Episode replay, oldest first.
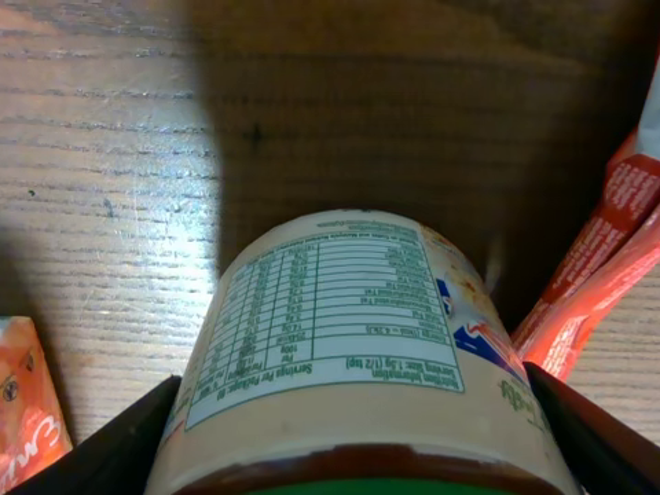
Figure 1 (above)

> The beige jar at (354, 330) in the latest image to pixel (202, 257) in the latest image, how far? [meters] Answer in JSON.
{"estimate_m": 0.053}
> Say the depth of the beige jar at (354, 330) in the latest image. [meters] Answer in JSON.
{"estimate_m": 0.068}
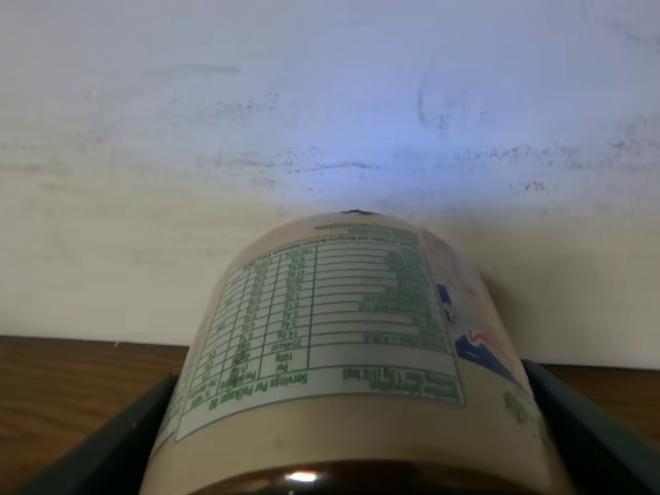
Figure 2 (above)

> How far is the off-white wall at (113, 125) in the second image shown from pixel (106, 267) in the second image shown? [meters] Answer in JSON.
{"estimate_m": 0.099}
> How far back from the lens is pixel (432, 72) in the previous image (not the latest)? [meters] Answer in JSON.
{"estimate_m": 0.084}
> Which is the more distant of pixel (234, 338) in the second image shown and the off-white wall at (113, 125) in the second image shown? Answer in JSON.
{"estimate": "off-white wall at (113, 125) in the second image shown"}
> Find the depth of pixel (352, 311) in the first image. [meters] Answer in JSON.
{"estimate_m": 0.071}
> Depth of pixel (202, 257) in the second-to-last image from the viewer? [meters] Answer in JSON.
{"estimate_m": 0.108}
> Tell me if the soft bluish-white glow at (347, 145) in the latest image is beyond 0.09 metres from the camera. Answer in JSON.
{"estimate": true}
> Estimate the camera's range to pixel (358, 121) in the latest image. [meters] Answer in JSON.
{"estimate_m": 0.165}
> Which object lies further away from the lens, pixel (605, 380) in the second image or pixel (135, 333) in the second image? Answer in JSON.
{"estimate": "pixel (135, 333) in the second image"}
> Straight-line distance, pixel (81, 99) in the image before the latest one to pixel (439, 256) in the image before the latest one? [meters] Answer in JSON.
{"estimate_m": 0.077}
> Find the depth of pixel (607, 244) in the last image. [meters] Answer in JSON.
{"estimate_m": 0.187}
